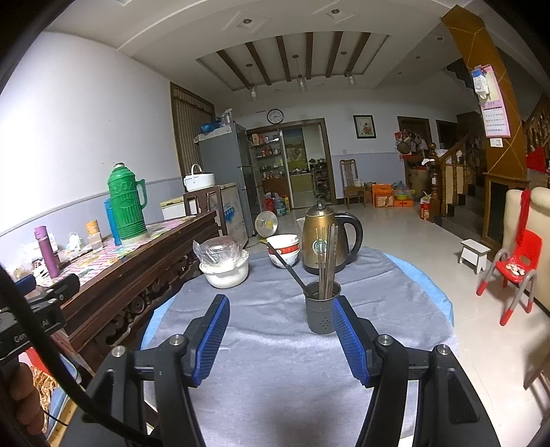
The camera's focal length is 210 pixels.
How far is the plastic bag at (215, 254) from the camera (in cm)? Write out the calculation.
Actual span ~ 15.3 cm
Edges: (198, 258), (242, 250)
Span in the image = sqrt((242 - 198)**2 + (258 - 250)**2) = 45 px
Depth = focal length * actual span / span in the image = 210 * 15.3 / 45 = 71.4 cm
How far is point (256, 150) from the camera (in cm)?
458.8
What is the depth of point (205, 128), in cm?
270.2
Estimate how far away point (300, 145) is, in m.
4.694
